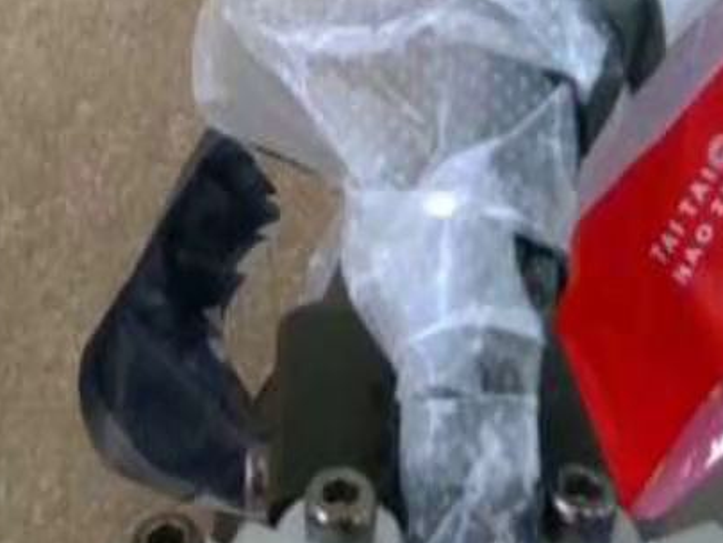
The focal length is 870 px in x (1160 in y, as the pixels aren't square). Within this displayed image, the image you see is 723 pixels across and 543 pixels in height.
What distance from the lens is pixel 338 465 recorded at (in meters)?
0.106

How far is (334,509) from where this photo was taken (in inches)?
3.75

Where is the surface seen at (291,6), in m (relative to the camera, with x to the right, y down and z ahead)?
(-0.010, -0.028, 0.124)

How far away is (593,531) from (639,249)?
0.109m

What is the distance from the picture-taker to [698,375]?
200mm

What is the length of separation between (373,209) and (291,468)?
0.028 metres

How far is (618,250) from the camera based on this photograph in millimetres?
202

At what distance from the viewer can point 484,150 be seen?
0.361ft

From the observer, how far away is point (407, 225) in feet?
0.367

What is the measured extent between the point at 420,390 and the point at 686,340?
115 mm

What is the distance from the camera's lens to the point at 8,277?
14.14 inches

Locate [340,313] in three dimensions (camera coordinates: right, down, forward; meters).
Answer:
(-0.003, 0.004, 0.123)

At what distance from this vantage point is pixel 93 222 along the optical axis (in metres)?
0.376

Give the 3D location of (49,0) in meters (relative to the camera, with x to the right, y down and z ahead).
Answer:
(-0.144, -0.093, 0.396)

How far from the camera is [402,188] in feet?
0.373
